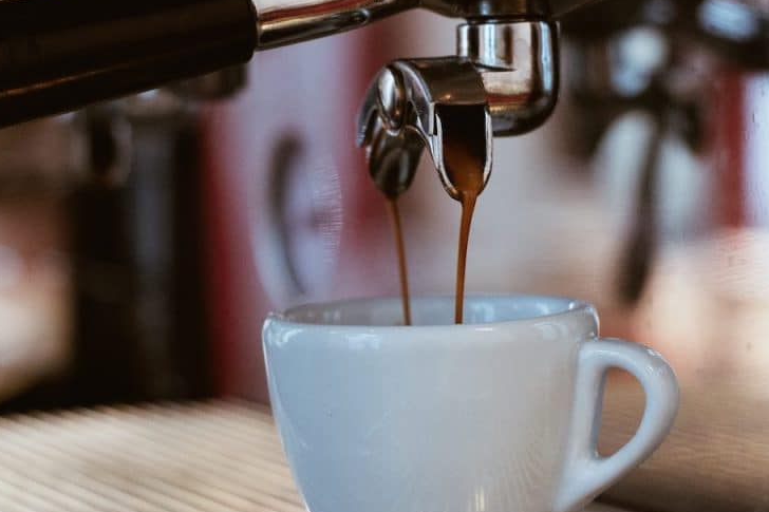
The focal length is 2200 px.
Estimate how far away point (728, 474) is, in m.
0.506
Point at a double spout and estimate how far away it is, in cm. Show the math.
Location: (458, 101)
Edge pixels: (368, 155), (554, 42)
Size in the image = sqrt((554 - 368)**2 + (155 - 42)**2) = 218 px
Actual size ~ 4.2 cm
Distance = focal length * actual size / size in the image = 2200 * 4.2 / 218 = 42.4 cm
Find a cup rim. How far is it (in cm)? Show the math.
Location: (442, 327)
Edge pixels: (263, 324), (594, 307)
Size in the image = sqrt((594 - 263)**2 + (324 - 307)**2) = 331 px
Actual size ~ 6.6 cm
Distance = focal length * actual size / size in the image = 2200 * 6.6 / 331 = 43.9 cm
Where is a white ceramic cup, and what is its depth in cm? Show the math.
Location: (451, 435)
Edge pixels: (285, 451), (675, 413)
Size in the image = sqrt((675 - 285)**2 + (451 - 413)**2) = 392 px
Actual size ~ 7.5 cm
Distance = focal length * actual size / size in the image = 2200 * 7.5 / 392 = 42.1 cm
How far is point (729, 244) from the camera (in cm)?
50.8
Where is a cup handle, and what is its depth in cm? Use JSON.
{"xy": [588, 419], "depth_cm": 42.6}
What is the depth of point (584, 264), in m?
0.553
